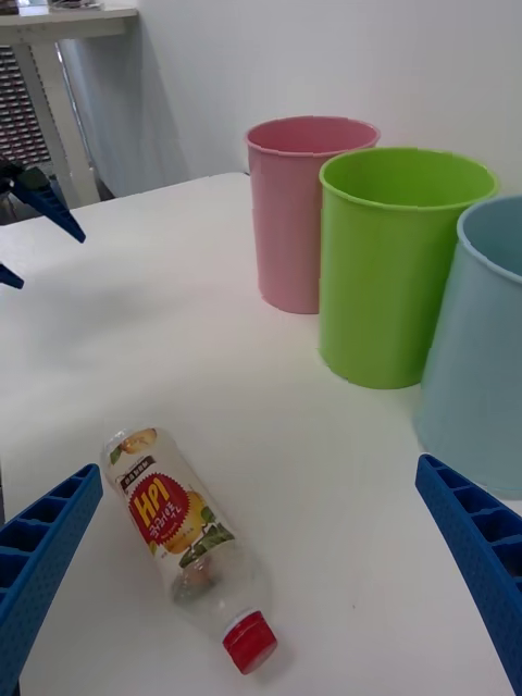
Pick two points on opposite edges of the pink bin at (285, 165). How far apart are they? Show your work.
True size ≈ 24.8 cm
Edge pixels: (259, 288), (319, 116)
Apparent size = √((319 − 259)² + (288 − 116)²) = 182 px
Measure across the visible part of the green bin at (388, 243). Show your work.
True size ≈ 26.9 cm
Edge pixels: (408, 148), (408, 385)
Apparent size = 385 − 148 = 237 px
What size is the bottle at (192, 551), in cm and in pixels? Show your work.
True size ≈ 21.3 cm
Edge pixels: (116, 435), (264, 661)
Apparent size = √((264 − 116)² + (661 − 435)²) = 270 px
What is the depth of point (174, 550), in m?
0.309
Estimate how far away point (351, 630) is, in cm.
31.8
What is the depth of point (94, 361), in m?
0.557
